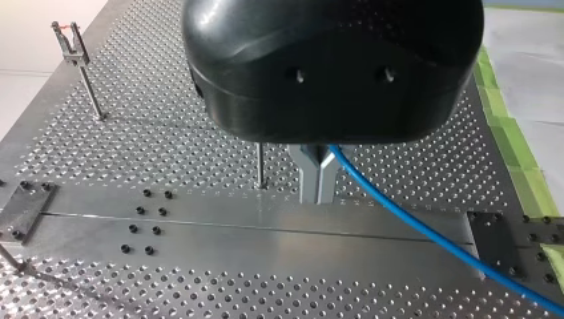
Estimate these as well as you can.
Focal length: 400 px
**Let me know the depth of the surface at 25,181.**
57.5 cm.

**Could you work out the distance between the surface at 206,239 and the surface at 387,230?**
24.0 cm.

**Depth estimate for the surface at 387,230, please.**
54.4 cm.

